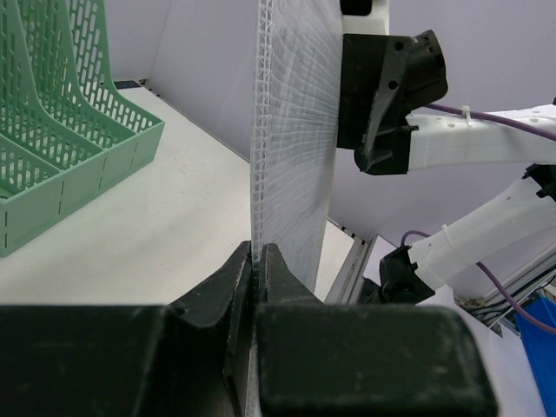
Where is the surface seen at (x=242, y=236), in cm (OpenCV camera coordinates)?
(-5.2, 4.5, 62.4)

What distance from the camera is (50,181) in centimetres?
40.2

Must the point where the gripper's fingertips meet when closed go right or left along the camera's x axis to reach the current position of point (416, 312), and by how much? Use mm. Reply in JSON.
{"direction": "right", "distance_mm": 20}

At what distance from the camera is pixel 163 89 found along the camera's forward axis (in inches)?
37.00

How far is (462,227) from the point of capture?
478 mm

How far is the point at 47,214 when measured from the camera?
432mm

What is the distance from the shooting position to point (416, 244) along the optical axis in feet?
1.751

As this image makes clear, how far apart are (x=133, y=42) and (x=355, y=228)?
713 millimetres

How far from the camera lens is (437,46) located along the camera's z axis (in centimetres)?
34.4

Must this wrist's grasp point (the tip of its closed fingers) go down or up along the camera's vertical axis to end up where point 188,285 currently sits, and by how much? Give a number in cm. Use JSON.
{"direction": "down", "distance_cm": 8.9}

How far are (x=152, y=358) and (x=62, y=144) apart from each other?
58.4cm

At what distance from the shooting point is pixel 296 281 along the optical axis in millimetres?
98

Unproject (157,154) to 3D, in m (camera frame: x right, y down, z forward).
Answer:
(-0.231, -0.117, 0.692)

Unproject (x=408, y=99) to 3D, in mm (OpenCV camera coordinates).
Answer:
(152, -125, 376)

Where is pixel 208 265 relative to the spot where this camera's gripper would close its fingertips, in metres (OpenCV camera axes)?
(-0.093, 0.067, 0.387)

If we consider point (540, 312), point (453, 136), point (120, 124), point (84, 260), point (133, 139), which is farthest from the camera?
point (540, 312)

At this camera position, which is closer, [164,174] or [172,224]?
[172,224]

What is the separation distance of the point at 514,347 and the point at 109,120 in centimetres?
97.6

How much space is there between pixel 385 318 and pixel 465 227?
0.513 metres

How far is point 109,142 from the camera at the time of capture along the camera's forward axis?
1.996ft

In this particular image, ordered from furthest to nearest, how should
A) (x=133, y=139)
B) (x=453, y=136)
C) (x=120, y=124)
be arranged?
1. (x=120, y=124)
2. (x=133, y=139)
3. (x=453, y=136)

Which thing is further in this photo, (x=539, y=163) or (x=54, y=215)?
(x=54, y=215)

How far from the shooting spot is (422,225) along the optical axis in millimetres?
799

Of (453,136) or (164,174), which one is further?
(164,174)

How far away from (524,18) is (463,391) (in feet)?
2.502

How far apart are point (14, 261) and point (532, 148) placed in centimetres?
61.6

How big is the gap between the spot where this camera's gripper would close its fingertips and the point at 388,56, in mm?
225
